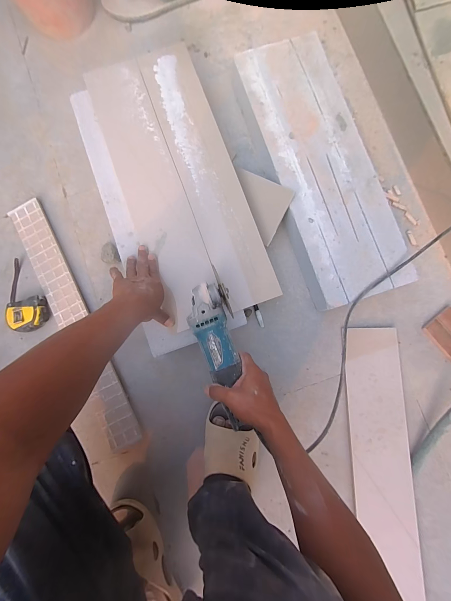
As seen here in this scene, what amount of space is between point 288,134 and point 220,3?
0.47 metres

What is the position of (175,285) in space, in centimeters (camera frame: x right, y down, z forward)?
(-9.8, -3.0, 52.0)

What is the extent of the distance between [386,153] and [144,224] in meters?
0.58

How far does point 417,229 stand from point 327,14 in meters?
0.58

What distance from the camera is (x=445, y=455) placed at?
1.825ft

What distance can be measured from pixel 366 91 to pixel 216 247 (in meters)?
0.55

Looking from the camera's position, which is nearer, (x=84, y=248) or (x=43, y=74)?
(x=84, y=248)

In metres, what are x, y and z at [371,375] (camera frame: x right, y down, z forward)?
(0.311, 0.161, 0.559)

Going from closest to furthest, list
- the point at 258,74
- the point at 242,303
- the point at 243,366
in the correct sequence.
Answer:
1. the point at 243,366
2. the point at 242,303
3. the point at 258,74

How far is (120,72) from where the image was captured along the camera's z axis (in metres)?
0.56

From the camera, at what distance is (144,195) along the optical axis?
21.27 inches

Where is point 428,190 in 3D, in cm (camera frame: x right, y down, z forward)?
(45.6, -24.8, 58.9)

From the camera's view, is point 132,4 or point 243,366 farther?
point 132,4

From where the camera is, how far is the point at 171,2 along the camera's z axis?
66.2 centimetres

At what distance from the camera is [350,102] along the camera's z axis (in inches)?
25.18

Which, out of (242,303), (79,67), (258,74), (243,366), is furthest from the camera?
(79,67)

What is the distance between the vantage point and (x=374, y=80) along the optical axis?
0.63 metres

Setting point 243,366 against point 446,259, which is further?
point 446,259

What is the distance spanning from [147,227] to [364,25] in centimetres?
67.2

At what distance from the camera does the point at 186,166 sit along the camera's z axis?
0.55 m

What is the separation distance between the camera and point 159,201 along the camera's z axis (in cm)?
53.8

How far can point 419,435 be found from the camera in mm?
548

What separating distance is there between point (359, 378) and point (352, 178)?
420 mm
